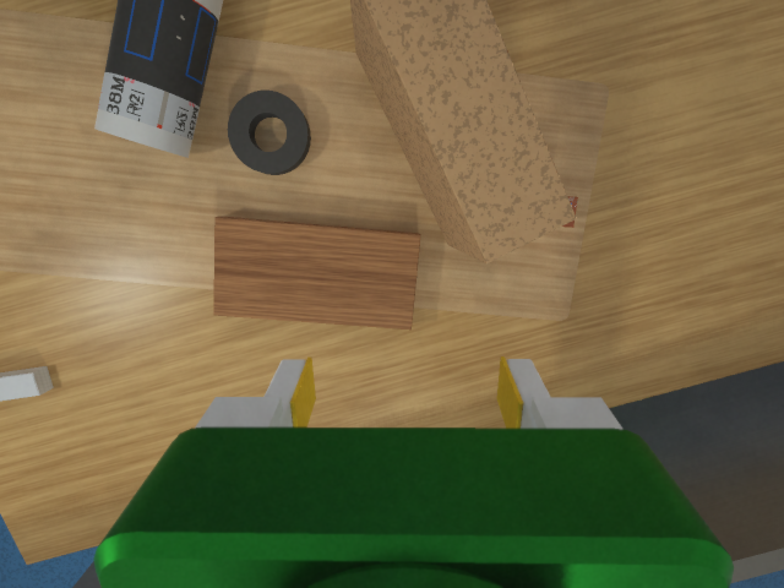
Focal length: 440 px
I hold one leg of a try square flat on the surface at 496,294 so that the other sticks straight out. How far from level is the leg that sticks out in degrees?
approx. 90 degrees
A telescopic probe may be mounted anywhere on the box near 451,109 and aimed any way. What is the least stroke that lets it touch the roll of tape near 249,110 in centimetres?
approx. 6.4 cm
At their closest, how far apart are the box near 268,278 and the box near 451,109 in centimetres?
approx. 2.0 cm
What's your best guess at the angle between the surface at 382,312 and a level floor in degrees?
approx. 0 degrees
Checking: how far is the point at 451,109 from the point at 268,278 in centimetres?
approx. 22.0 cm
